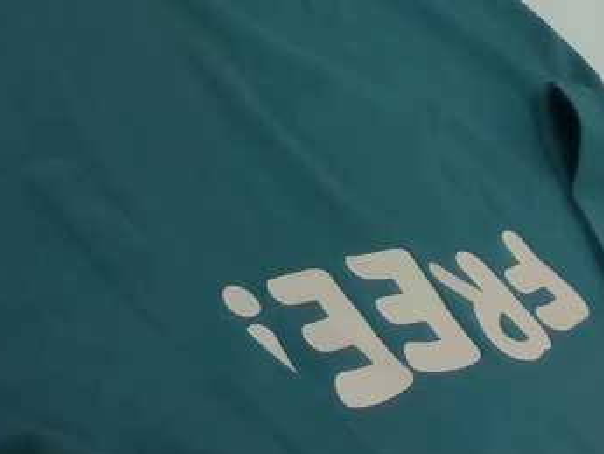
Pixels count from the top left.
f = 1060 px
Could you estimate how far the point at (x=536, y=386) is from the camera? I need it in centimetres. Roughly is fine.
39 cm
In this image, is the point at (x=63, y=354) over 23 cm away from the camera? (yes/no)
yes
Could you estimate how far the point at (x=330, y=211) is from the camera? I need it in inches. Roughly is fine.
16 in
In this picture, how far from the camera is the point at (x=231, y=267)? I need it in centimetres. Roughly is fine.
35 cm
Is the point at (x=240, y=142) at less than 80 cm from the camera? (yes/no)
yes
